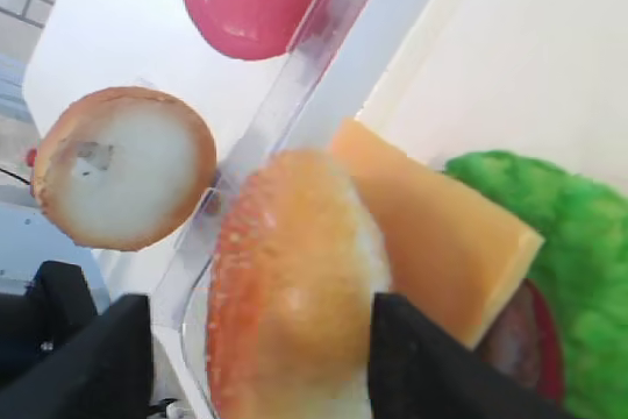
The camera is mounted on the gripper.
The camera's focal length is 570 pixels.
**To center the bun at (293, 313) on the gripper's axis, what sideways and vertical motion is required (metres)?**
Right: 0.007 m, up: 0.003 m

